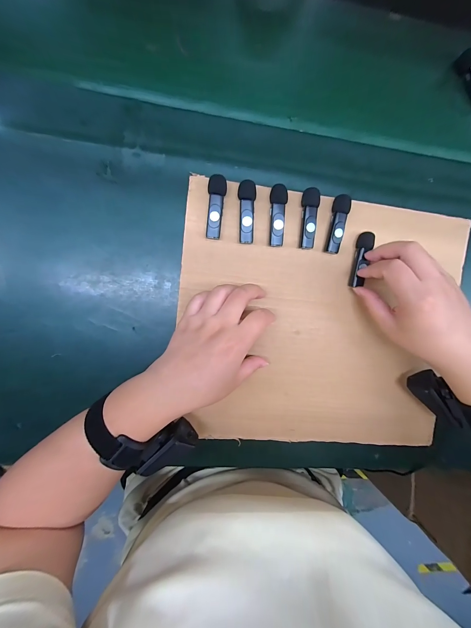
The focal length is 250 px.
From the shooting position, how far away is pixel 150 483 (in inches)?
14.70

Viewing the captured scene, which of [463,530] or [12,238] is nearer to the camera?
[12,238]

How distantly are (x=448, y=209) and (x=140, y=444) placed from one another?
1.446 ft

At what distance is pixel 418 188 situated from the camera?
0.309m

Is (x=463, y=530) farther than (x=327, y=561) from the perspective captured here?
Yes

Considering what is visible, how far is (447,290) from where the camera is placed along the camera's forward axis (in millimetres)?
228

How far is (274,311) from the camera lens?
0.982ft

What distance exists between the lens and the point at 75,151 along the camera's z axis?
257 mm

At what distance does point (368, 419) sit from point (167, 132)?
1.384ft

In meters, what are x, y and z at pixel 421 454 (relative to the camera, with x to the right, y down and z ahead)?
(0.257, 0.194, 0.346)

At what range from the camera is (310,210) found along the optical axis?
0.281m

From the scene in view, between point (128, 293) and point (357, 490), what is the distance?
1316 mm

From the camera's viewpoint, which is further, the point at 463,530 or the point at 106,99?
the point at 463,530

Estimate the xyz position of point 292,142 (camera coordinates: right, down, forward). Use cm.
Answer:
(6.6, -19.8, 28.9)

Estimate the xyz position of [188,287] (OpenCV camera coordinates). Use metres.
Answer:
(-0.053, -0.030, 0.284)

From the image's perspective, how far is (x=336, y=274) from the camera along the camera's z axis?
0.303m

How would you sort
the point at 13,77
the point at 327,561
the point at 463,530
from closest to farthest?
the point at 327,561 → the point at 13,77 → the point at 463,530

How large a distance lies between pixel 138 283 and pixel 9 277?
0.132 metres

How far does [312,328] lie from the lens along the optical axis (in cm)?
30.4

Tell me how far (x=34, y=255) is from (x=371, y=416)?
0.443 m

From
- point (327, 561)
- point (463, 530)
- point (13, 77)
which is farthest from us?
point (463, 530)

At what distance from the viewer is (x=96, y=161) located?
0.262 m
